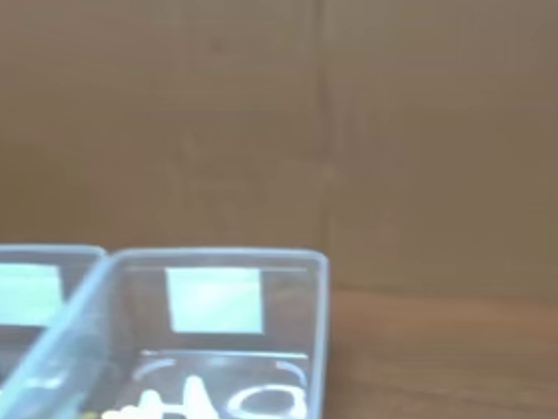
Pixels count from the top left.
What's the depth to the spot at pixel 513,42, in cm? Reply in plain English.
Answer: In this image, the depth of the spot at pixel 513,42 is roughly 55.8 centimetres.
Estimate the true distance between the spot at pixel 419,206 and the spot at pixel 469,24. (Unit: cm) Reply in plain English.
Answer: The real-world distance between the spot at pixel 419,206 and the spot at pixel 469,24 is approximately 17.3 centimetres.
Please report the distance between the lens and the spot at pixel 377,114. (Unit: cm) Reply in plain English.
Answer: The camera sees the spot at pixel 377,114 at a depth of 60.9 centimetres.
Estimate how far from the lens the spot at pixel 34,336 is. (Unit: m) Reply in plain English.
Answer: Along the camera's viewing axis, the spot at pixel 34,336 is 0.599 metres out.
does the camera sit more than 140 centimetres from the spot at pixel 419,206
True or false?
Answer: false
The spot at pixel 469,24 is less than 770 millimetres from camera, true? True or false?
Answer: true
